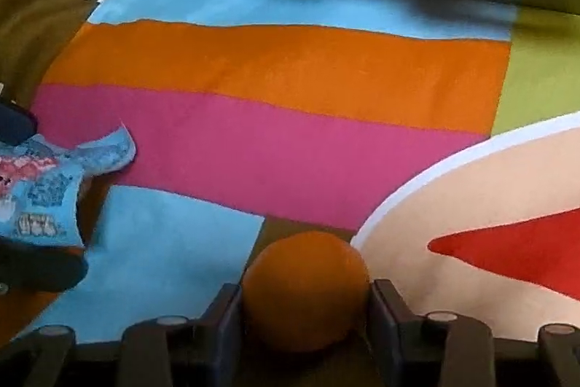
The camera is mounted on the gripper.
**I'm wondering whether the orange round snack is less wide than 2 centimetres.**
no

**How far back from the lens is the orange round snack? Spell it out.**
thirteen centimetres

